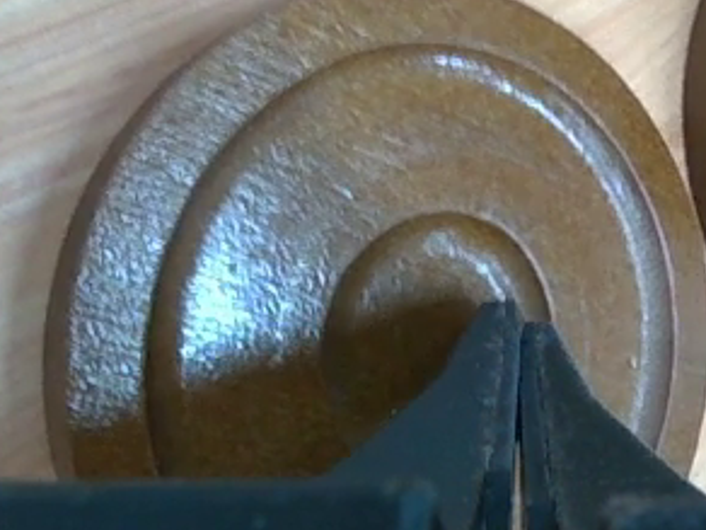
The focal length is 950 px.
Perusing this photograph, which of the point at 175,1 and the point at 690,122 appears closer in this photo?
the point at 175,1

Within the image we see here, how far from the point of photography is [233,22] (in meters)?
0.14

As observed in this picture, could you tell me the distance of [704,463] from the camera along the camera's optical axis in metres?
0.18

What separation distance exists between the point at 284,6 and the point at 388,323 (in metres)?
0.05

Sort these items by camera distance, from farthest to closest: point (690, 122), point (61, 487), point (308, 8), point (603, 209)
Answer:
point (690, 122)
point (603, 209)
point (308, 8)
point (61, 487)

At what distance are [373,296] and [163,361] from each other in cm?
3.0

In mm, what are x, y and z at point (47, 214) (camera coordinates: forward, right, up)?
(125, -37, 7)

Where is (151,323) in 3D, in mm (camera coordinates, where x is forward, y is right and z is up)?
(123, -24, -7)

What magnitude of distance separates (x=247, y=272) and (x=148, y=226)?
0.01 m

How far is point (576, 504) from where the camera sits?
7.4cm

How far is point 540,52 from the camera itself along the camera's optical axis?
0.482 feet

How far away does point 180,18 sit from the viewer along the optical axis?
5.22 inches

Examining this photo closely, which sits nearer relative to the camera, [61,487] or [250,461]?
[61,487]

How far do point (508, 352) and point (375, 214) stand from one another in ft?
0.09

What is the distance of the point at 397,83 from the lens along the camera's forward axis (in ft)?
0.45

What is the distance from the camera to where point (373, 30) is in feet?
0.44

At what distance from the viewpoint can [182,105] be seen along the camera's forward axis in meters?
0.12

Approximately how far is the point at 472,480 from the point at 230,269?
0.06 meters

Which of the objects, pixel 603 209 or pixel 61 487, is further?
pixel 603 209

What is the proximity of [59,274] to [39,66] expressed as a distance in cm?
2.6

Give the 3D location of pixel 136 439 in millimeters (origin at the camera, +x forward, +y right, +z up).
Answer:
(122, -26, -21)

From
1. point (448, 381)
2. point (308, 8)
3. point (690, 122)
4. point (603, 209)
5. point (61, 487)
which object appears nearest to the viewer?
point (61, 487)

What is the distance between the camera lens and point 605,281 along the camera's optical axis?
0.15 meters
